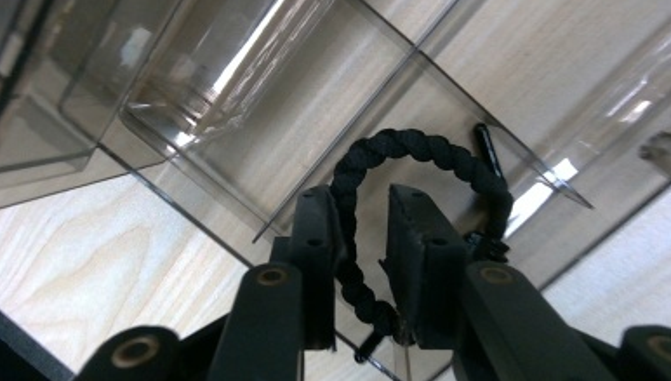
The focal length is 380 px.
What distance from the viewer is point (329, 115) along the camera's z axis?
12.7 centimetres

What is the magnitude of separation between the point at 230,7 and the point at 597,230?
0.140 m

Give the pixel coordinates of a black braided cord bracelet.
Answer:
(418,147)

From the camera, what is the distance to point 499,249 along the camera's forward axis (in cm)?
11.4

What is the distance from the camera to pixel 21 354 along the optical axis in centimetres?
95.5

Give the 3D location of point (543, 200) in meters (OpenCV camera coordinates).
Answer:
(0.067, 0.003, 0.123)

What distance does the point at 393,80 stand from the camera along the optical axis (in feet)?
0.398

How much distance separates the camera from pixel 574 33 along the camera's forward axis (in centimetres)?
11.1

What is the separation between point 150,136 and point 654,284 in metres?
0.179

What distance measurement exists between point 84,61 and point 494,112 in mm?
110

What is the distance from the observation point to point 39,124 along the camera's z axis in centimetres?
7.5

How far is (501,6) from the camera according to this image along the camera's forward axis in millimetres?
112

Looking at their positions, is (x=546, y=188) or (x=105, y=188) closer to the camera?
(x=546, y=188)

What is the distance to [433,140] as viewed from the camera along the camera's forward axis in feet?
0.331

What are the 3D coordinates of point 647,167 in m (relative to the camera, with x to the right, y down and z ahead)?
(0.096, -0.007, 0.116)

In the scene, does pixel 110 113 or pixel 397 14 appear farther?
pixel 397 14

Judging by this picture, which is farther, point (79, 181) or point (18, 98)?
point (79, 181)

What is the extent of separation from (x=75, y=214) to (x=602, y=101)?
193mm
